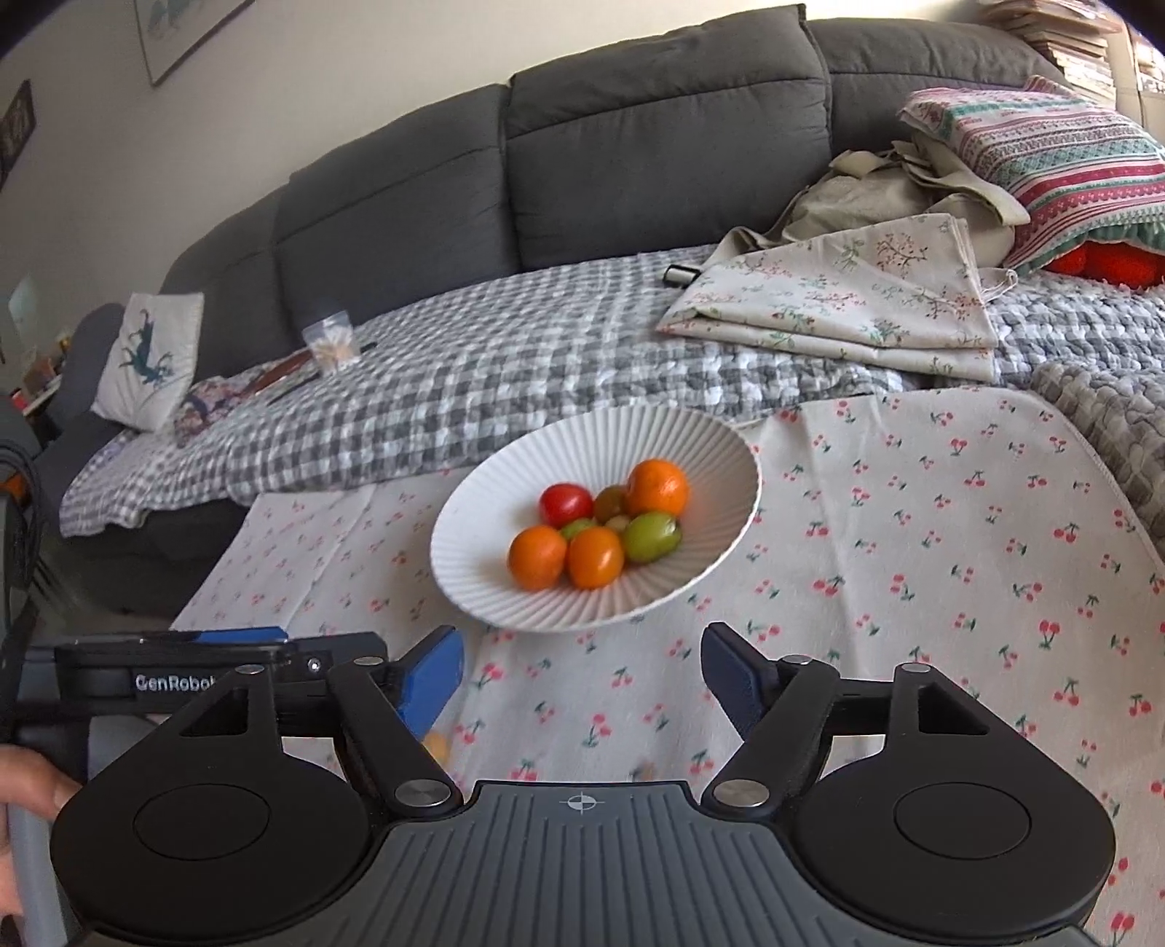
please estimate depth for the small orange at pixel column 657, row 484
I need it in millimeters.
The camera is 325 mm from the small orange at pixel column 657, row 484.
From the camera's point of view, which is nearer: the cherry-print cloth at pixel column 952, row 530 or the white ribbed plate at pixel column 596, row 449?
The cherry-print cloth, by the look of it.
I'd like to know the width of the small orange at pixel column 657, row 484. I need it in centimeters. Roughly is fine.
About 4 cm.
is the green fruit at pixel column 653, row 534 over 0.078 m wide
no
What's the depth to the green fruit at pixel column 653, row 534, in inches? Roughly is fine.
12 in or so.
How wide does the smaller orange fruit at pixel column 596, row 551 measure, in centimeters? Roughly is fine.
Roughly 3 cm.
